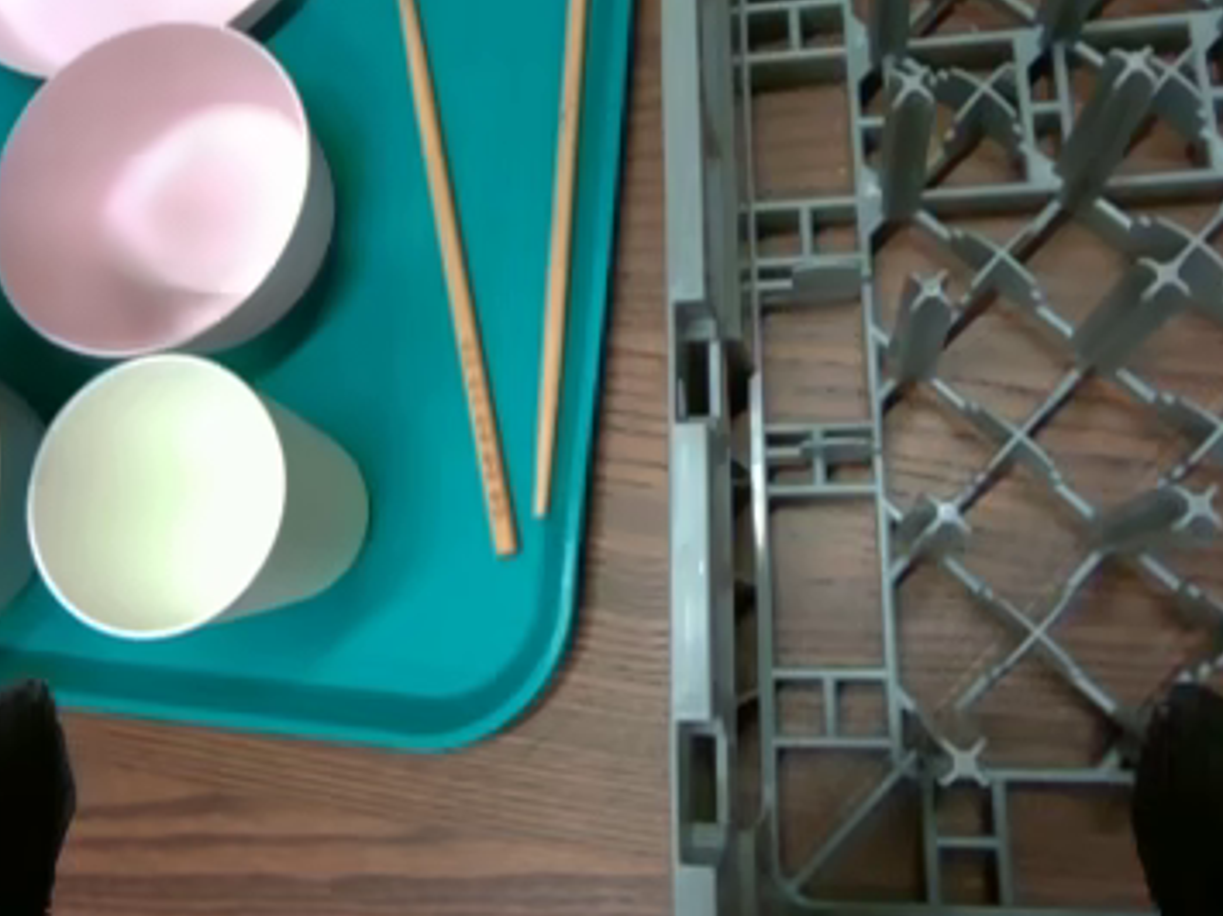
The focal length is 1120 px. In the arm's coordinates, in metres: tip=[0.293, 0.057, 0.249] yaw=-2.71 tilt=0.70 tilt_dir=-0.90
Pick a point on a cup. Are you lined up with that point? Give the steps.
Cup: at (198, 511)
Going straight down, the gripper lands at: (763, 651)
Offset right in the picture ≈ -0.156 m
Offset up in the picture ≈ 0.039 m
Picture right, in the arm's axes = (cos(yaw), sin(yaw)) = (cos(-2.71), sin(-2.71)) = (-0.908, -0.418)
Picture up, in the arm's axes = (-sin(yaw), cos(yaw)) = (0.418, -0.908)
Move = offset right * picture right + offset up * picture up = -0.156 * (-0.908, -0.418) + 0.039 * (0.418, -0.908) = (0.158, 0.030) m
Target = tip + move = (0.293, 0.057) + (0.158, 0.030) = (0.451, 0.087) m
Distance to move = sqrt(0.158^2 + 0.030^2) = 0.161 m
Lined up (within 0.02 m)? 0.161 >= 0.02, so no
